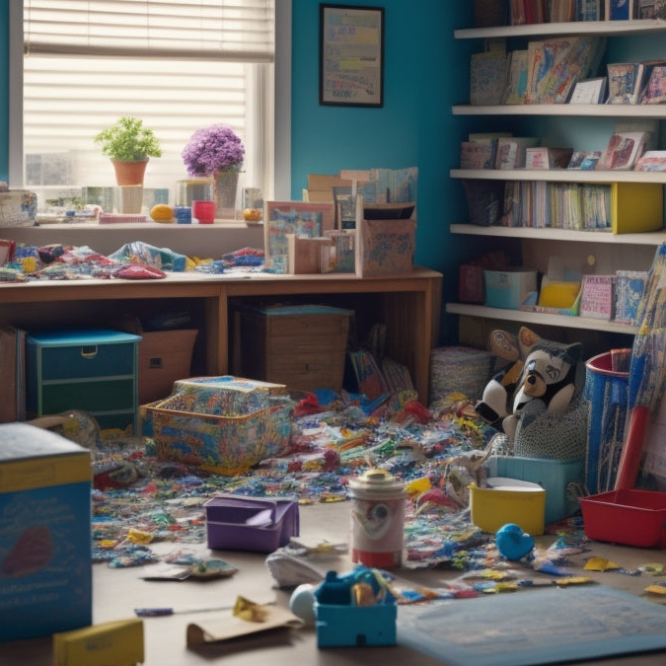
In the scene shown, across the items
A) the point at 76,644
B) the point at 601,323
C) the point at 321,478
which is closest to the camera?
the point at 76,644

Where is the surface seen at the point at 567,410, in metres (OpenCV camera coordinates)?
(0.88, 0.29, 4.92)

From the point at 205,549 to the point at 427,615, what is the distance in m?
0.86

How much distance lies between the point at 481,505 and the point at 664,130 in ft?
7.56

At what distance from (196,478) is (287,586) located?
4.00ft

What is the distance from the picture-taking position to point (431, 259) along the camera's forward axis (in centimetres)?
662

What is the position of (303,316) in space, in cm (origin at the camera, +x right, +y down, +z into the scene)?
(-13, -7, 582)

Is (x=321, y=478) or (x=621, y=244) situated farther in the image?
(x=621, y=244)

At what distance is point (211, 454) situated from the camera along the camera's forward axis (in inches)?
192

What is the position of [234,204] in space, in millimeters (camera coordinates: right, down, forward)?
(-468, -608, 6217)

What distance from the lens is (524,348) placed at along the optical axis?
5678 mm

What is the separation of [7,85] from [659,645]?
12.6 feet

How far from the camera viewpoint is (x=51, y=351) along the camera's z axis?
518 cm

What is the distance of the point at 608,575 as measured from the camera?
377 cm

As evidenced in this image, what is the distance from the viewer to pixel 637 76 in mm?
5565

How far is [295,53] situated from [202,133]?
0.60m

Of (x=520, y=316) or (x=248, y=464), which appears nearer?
(x=248, y=464)

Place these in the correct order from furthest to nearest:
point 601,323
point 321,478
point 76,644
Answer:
point 601,323 → point 321,478 → point 76,644

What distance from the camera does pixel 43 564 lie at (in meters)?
3.14

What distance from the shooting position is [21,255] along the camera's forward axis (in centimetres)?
554

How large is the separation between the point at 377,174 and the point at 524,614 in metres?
2.86

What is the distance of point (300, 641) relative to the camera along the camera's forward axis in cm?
319
